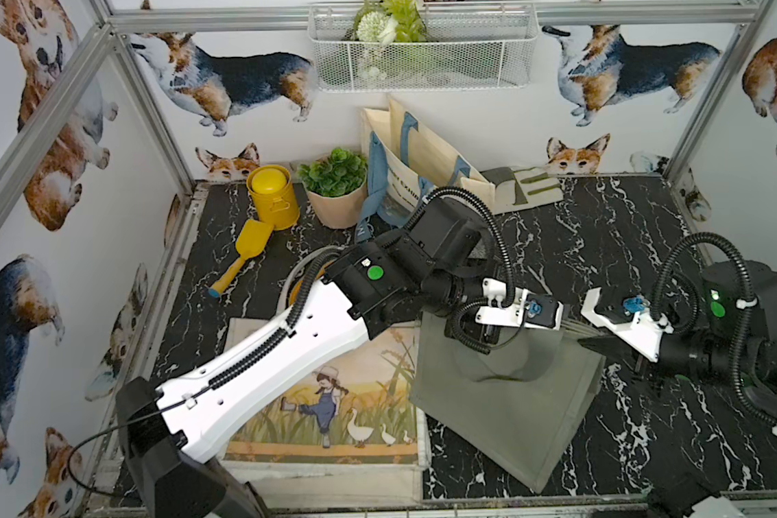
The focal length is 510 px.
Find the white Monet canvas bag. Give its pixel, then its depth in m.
(400, 481), 0.798 m
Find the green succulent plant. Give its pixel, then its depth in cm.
(341, 172), 105.0 cm
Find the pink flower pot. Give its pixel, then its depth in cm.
(340, 212), 109.1 cm
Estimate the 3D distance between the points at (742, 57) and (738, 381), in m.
0.805
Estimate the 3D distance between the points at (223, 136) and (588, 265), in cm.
86.0
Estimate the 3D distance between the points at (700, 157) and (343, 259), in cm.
104.1
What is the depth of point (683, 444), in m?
0.848
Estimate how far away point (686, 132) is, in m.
1.177
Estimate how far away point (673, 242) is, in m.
1.122
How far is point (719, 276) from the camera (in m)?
0.483
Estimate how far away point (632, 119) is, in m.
1.157
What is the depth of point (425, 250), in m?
0.517
